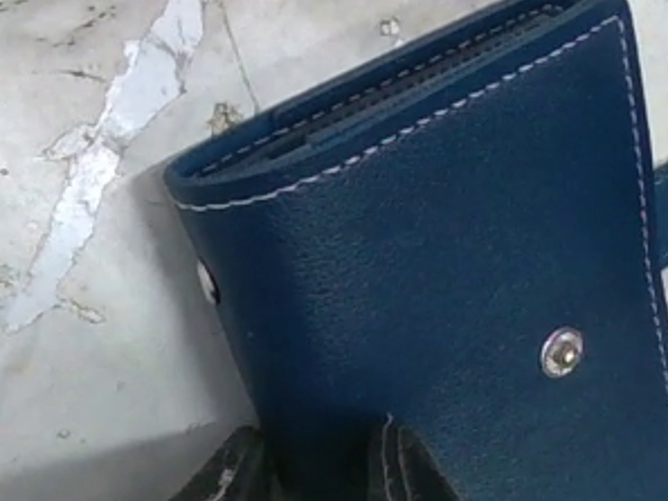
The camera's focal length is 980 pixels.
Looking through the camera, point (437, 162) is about 13.3 centimetres away.
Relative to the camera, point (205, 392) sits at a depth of 14.4 centimetres.
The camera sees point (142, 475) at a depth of 14.2 centimetres.
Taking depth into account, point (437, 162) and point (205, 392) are 4.8 centimetres apart.
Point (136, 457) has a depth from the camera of 14.0 centimetres.
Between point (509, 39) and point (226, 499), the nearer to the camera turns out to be point (226, 499).
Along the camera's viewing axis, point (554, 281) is 15.1 centimetres out.
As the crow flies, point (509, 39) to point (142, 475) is 8.2 centimetres.
